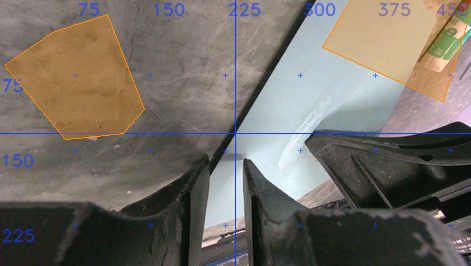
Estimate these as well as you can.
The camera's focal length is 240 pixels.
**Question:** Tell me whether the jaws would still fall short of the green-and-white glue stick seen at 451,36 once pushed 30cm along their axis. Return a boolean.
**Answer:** false

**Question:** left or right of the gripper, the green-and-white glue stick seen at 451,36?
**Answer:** right

